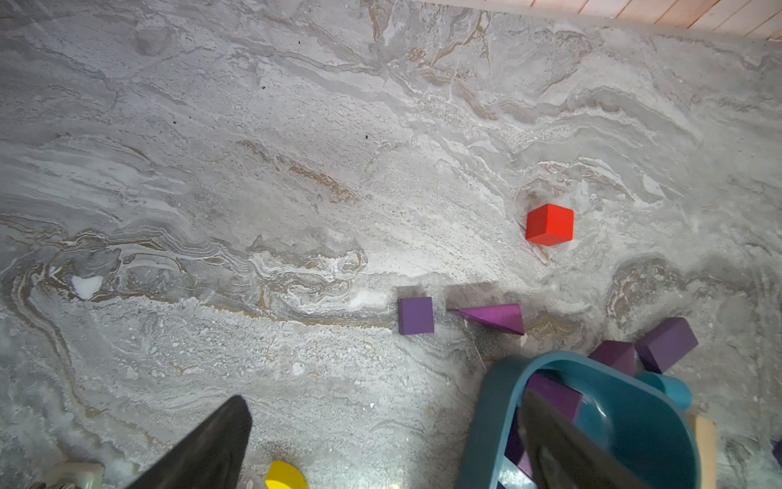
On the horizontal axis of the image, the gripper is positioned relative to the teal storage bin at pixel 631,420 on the left.
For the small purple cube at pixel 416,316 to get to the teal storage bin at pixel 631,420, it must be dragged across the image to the right.
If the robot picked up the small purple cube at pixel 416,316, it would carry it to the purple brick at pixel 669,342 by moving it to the right in the frame.
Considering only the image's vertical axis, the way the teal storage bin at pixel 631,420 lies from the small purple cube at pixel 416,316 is down.
